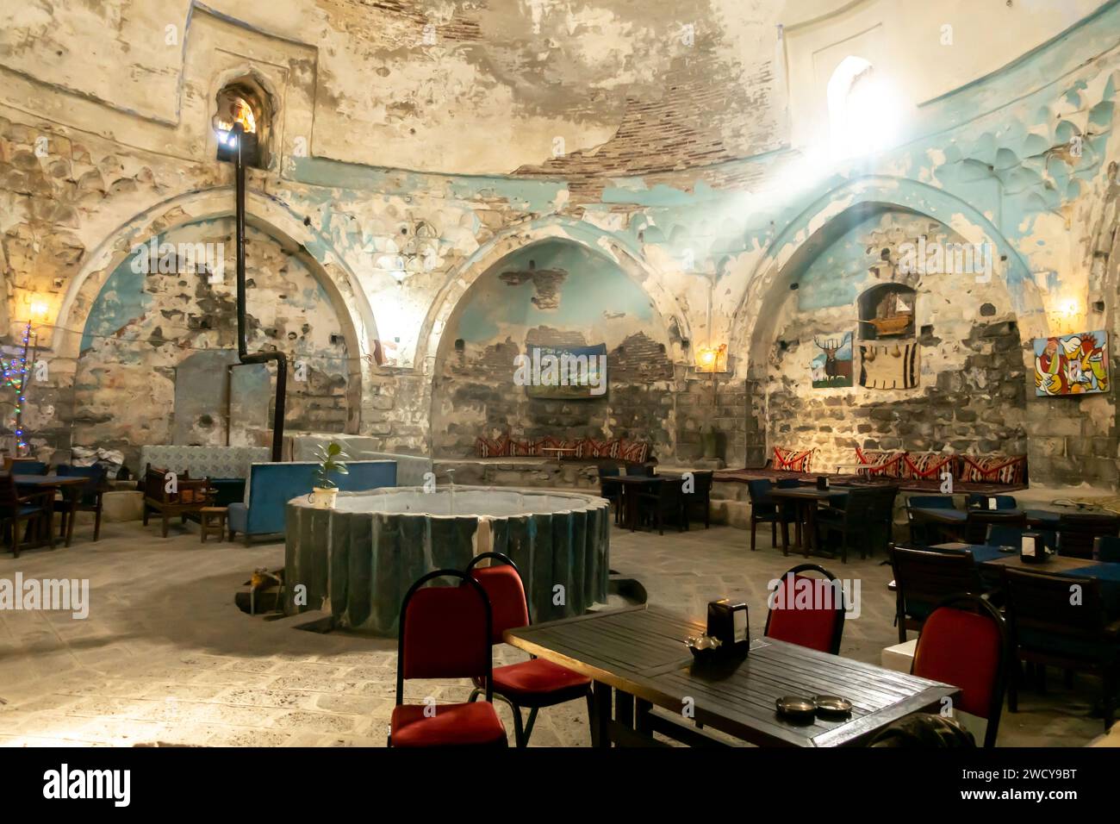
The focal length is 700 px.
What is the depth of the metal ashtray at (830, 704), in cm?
196.8
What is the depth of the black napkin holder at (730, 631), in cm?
249.8
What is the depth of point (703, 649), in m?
2.410
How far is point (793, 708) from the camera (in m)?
1.901
